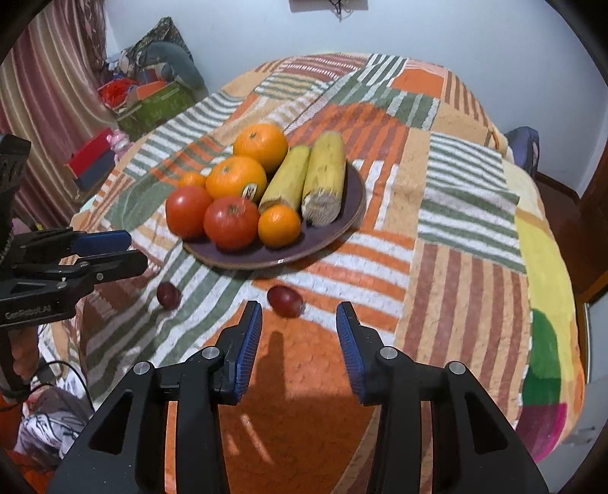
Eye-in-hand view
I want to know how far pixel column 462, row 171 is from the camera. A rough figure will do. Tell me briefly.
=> The distance from the camera to pixel column 462, row 171 is 23 centimetres.
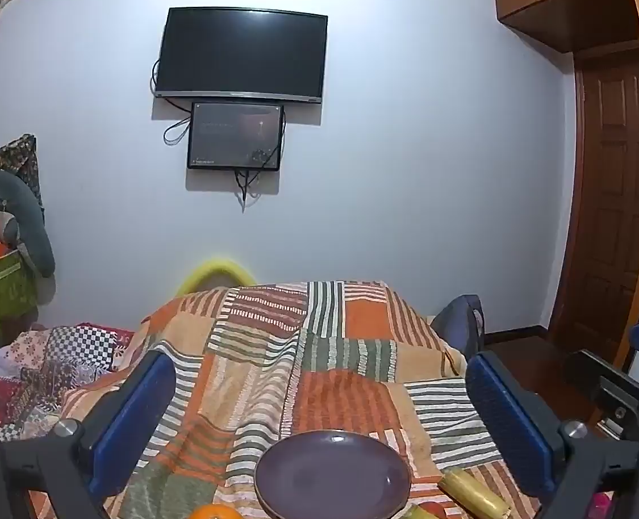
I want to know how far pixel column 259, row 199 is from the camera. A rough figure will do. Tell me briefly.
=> The distance from the camera to pixel column 259, row 199 is 153 centimetres.
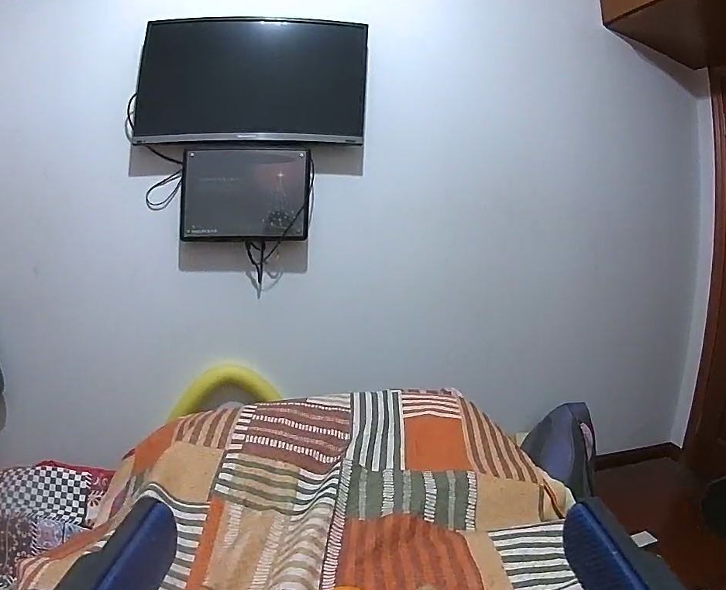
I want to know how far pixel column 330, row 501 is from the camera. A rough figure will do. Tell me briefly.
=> The distance from the camera to pixel column 330, row 501 is 61 centimetres.
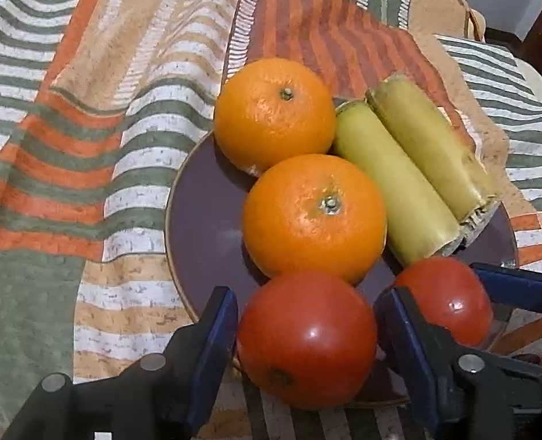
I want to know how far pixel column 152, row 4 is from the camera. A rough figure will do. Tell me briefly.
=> The distance from the camera to pixel column 152, row 4 is 29 centimetres.
